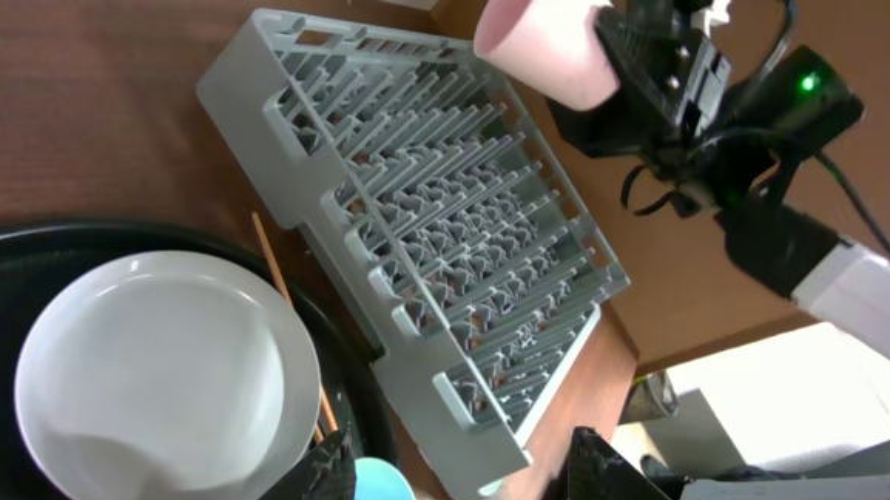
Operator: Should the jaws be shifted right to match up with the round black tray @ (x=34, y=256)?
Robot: No
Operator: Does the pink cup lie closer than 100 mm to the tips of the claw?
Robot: No
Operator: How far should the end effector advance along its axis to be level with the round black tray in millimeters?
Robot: Close to 214 mm.
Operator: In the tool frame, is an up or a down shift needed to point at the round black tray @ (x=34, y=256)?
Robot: You'd move down.
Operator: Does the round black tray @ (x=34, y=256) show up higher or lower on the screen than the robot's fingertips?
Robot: The round black tray @ (x=34, y=256) is higher in the photo.
